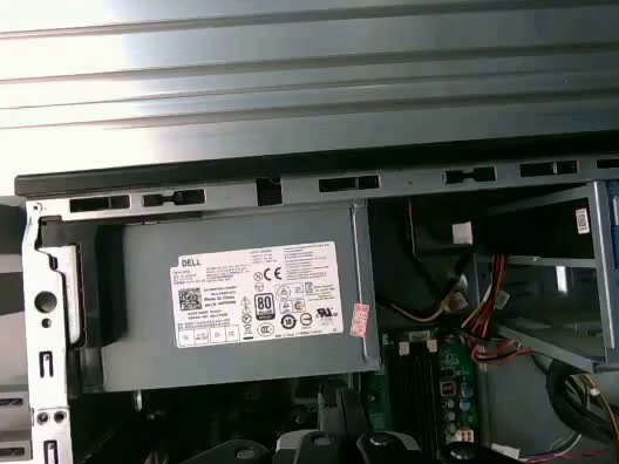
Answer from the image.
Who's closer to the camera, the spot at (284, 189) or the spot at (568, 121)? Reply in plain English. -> Closer: the spot at (284, 189)
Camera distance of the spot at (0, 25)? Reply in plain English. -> 37.9 centimeters or so.
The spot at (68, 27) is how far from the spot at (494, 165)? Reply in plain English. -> Close to 35.9 centimeters.
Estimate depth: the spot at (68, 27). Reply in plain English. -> 38.0 centimeters, roughly.
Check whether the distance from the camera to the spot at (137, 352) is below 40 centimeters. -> yes
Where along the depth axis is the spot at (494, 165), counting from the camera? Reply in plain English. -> About 20.9 centimeters.
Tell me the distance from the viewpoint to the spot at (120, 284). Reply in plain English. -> The spot at (120, 284) sits about 21.3 centimeters away.
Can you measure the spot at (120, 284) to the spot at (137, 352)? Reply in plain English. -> That's roughly 3.2 centimeters.
